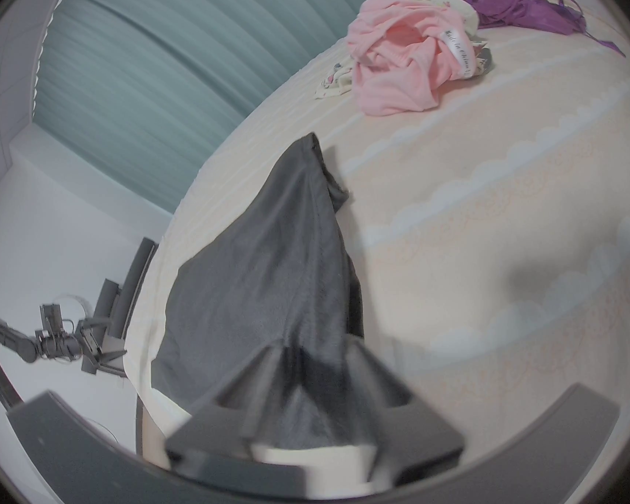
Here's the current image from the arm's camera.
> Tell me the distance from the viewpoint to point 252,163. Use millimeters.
355 millimeters.
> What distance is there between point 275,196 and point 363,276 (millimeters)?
133 millimeters.
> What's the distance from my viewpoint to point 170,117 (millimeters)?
1152 millimeters.
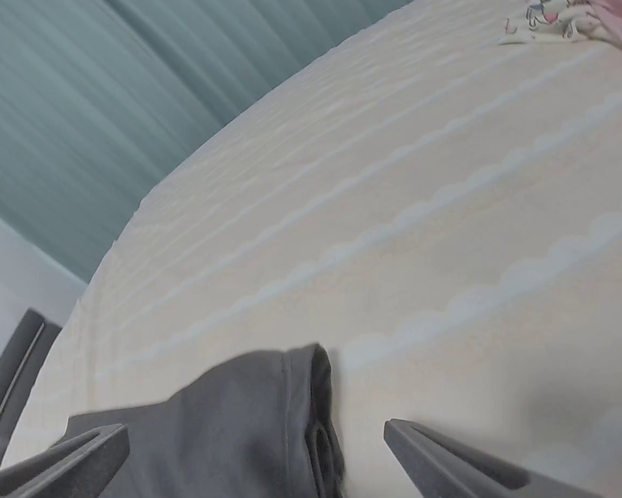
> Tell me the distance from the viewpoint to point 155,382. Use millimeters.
205 millimeters.
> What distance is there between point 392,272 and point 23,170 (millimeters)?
2196 millimeters.
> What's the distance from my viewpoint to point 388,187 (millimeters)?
220 millimeters.
